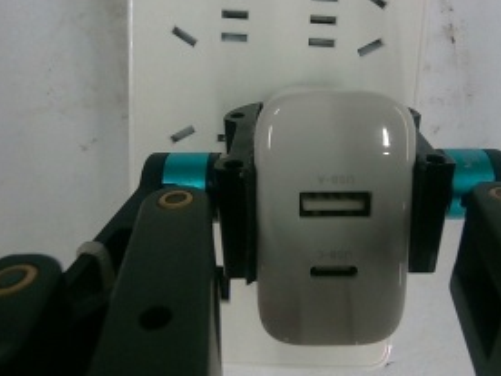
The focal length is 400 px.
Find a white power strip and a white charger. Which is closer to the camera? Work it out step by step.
White power strip: pixel (265, 17), depth ~ 11.3 cm
White charger: pixel (336, 137), depth ~ 7.1 cm
Compare the depths: 7.1 < 11.3
Closer: white charger
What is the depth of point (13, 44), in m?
0.14
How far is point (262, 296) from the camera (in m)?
0.08
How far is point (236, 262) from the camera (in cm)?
8.0
